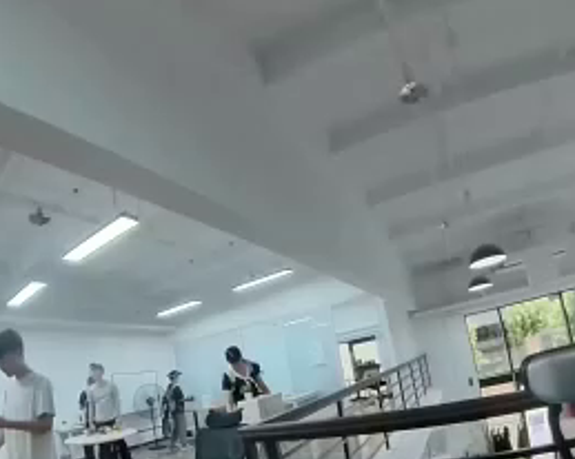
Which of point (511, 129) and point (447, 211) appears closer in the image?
point (511, 129)

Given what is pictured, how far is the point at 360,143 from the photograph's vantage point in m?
3.77

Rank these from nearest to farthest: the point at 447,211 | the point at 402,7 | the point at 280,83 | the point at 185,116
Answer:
the point at 185,116, the point at 402,7, the point at 280,83, the point at 447,211

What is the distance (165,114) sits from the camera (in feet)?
5.54

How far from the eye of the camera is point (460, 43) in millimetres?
2687

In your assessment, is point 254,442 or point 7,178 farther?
point 7,178

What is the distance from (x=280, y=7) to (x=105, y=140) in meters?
1.78

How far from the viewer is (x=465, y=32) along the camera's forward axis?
2.58m

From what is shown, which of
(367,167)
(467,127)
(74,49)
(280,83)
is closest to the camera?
(74,49)

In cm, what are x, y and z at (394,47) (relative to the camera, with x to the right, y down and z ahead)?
(88.2, -160.0, 275.4)

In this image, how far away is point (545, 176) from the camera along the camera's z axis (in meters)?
4.43

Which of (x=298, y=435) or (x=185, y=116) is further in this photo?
(x=185, y=116)

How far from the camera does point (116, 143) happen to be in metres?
1.35

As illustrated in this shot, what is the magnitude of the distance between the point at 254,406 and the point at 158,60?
2.75 metres

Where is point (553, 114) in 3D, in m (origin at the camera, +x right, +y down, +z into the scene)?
(3.181, -1.569, 3.453)

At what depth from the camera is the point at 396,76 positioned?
3.06m

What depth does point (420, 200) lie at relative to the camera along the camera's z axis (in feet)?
15.83

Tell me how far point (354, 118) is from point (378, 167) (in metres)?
0.98

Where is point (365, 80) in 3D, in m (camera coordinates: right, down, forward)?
(0.706, -1.420, 3.098)

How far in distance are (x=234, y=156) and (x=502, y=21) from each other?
8.399ft

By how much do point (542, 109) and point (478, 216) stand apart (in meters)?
2.09

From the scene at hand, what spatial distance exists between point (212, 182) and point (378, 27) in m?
1.92

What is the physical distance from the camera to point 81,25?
4.347 ft
